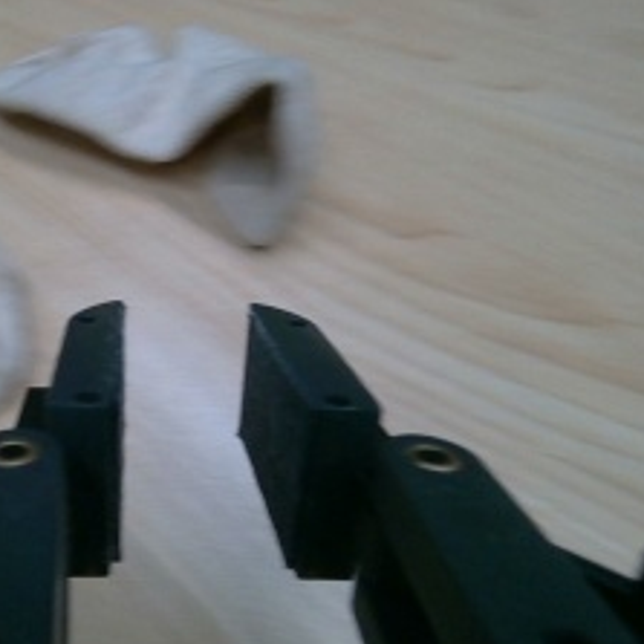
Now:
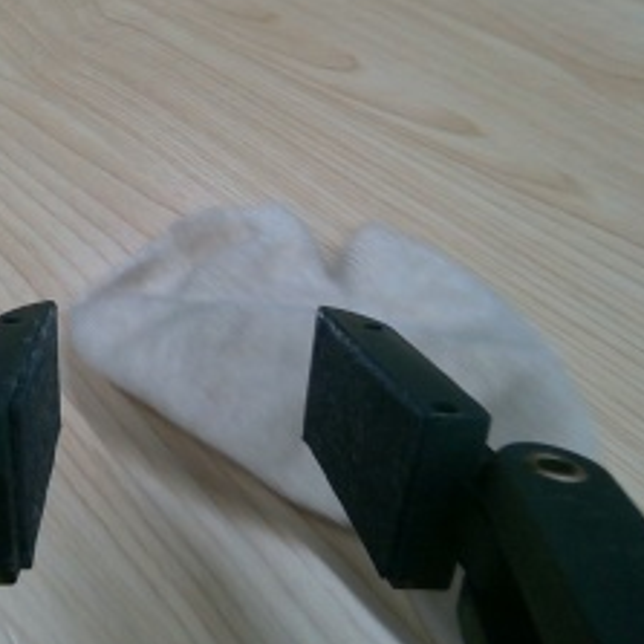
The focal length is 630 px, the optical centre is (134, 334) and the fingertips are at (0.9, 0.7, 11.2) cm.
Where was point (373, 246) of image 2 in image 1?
[191, 33]
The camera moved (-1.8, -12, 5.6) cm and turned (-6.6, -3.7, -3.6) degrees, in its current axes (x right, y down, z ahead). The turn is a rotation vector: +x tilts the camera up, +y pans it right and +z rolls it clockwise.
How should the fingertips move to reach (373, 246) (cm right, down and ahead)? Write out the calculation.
Match in image 1: (191, 33)
Lens distortion: small
Without the rotation = (191, 33) rotated by (6.6, 3.7, 3.6) degrees = (260, -59)
Shift in y = -59 - 246 = -305 px
Pixels from centre = -59 - 334 = -393 px
Depth = (focal length × move down - pixels from centre × move ahead) / shift = (630 × (-12) - (-393) × 5.6) / (-305) = (-7560 - (-2200.8)) / (-305) = -5359.2 / (-305) = 17.6 cm
Right of the camera = (x - centre x) × depth / focal length = (373 - 134) × 17.6 / 630 = 6.7 cm
Down from the camera = (y - centre y) × depth / focal length = (246 - 334) × 17.6 / 630 = -2.5 cm
Offset = (right, down, depth) - fingertips = (6.7, -2.5, 17.6) - (0.9, 0.7, 11.2) = (5.8, -3.2, 6.4) cm
Would closing now pinch that exact spot? no
